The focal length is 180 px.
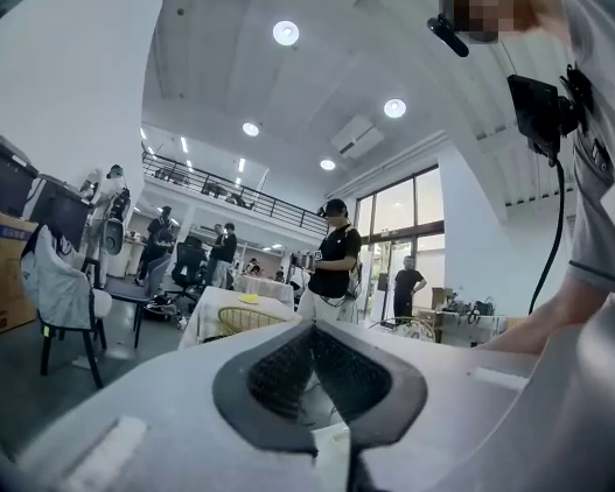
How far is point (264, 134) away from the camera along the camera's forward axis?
17.478ft

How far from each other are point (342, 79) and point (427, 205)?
3.872 m

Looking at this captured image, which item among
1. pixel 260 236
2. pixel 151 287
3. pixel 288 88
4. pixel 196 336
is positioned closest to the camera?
pixel 196 336

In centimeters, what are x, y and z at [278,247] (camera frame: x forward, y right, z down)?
(676.7, -112.8, 7.1)

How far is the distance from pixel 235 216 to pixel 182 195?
5.954 feet

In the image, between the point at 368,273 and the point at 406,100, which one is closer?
the point at 406,100

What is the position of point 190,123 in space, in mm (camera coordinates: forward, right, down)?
(4908, -4311, -4461)

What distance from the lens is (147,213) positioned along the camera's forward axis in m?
4.802

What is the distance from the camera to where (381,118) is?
394.3 cm

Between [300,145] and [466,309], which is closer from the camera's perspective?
[466,309]

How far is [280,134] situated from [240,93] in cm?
182.3

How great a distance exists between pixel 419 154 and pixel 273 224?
5036 millimetres

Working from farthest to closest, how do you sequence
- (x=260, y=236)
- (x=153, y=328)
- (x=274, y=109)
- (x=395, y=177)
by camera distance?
(x=260, y=236)
(x=395, y=177)
(x=274, y=109)
(x=153, y=328)

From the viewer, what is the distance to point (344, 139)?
462.4 cm

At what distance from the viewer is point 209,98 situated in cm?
409.3

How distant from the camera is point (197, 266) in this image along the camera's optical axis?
107.07 inches

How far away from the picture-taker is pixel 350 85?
333.2 cm

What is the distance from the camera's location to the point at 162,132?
5092mm

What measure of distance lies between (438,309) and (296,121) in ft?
19.674

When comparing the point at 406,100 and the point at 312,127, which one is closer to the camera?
the point at 406,100

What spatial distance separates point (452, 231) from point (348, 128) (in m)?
3.750

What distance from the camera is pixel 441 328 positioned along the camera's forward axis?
2641 millimetres

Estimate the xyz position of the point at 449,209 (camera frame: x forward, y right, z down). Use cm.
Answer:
(315.6, 308.6, -76.0)
